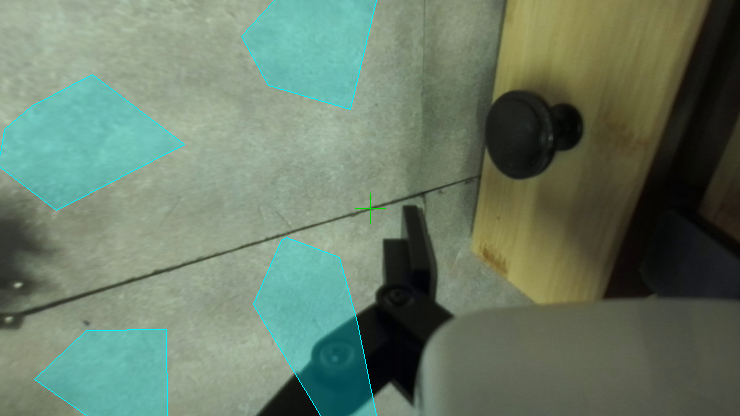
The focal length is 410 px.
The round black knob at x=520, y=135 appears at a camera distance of fourteen centimetres.
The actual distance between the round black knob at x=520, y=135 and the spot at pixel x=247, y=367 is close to sixteen centimetres.
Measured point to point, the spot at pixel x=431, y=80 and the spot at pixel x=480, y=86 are three centimetres apart.
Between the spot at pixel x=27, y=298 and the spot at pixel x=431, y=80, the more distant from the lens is the spot at pixel x=431, y=80.
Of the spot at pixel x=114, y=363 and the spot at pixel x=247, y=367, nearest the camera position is the spot at pixel x=114, y=363.
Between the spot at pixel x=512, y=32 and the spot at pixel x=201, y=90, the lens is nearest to the spot at pixel x=201, y=90.
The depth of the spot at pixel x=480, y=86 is nineteen centimetres.
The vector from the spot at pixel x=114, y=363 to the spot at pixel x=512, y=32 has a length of twenty centimetres.
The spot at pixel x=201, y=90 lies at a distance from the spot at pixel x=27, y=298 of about nine centimetres.
